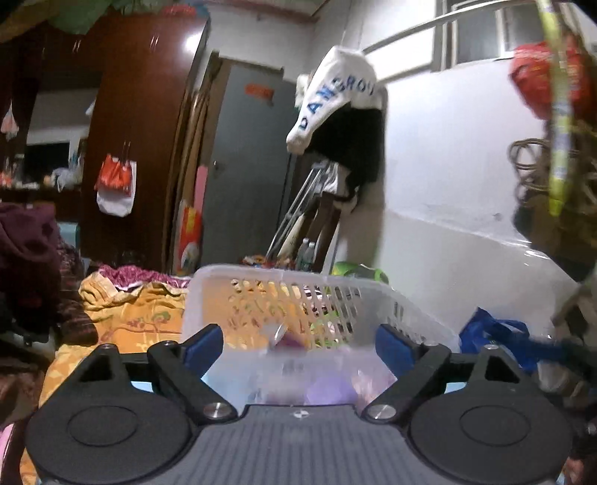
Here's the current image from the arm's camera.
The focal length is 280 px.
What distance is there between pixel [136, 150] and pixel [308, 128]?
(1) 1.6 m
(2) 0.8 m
1
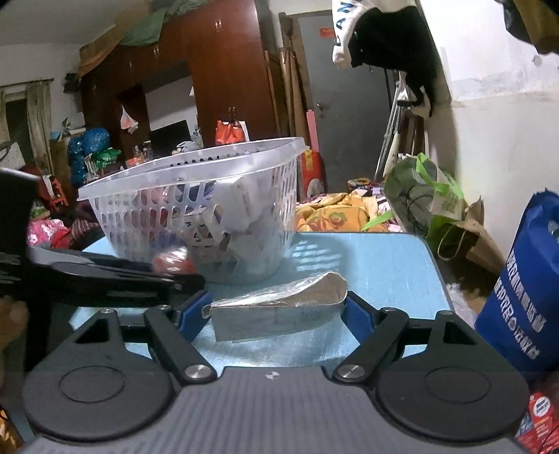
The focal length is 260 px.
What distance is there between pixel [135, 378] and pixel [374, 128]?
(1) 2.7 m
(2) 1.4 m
1
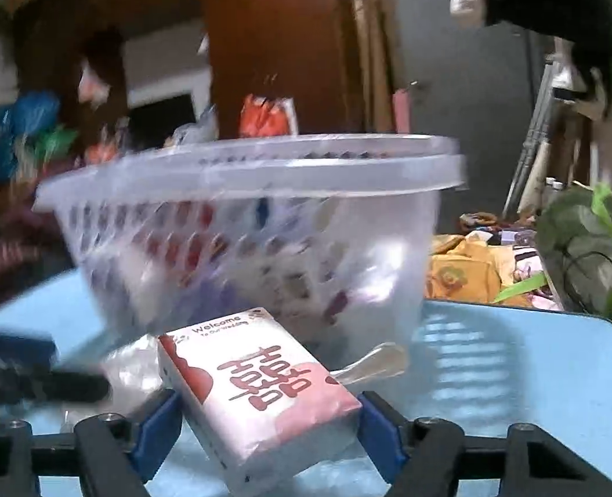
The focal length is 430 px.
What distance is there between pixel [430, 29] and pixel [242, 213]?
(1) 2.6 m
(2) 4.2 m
1
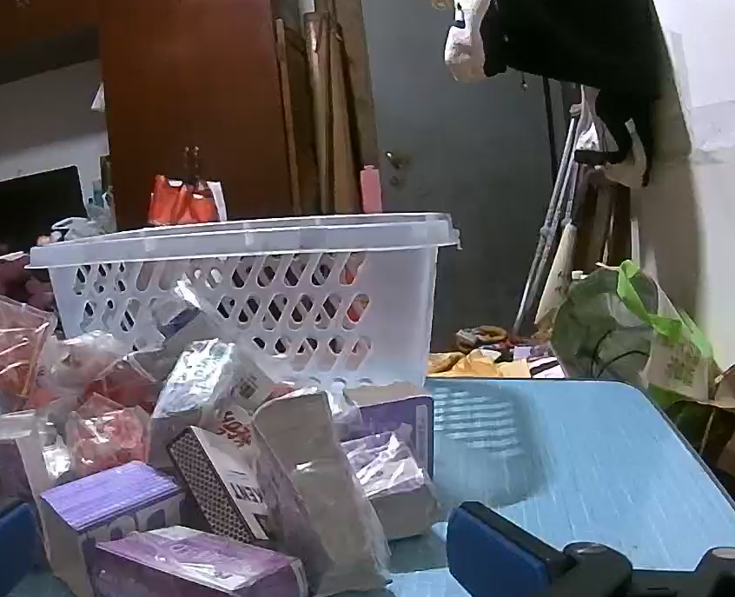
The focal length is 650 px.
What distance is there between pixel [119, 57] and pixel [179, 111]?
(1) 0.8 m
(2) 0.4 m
2
